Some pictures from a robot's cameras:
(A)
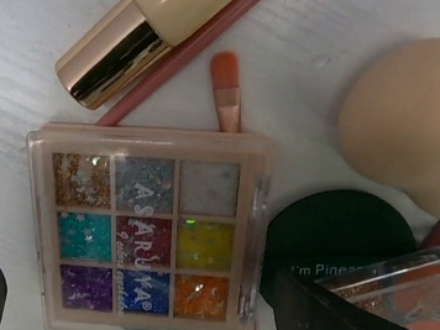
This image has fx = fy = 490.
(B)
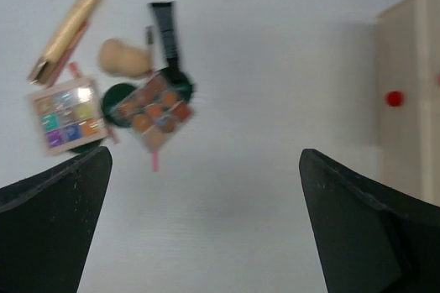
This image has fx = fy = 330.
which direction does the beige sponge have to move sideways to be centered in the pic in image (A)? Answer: Left.
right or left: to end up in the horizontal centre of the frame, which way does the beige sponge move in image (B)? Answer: Right.
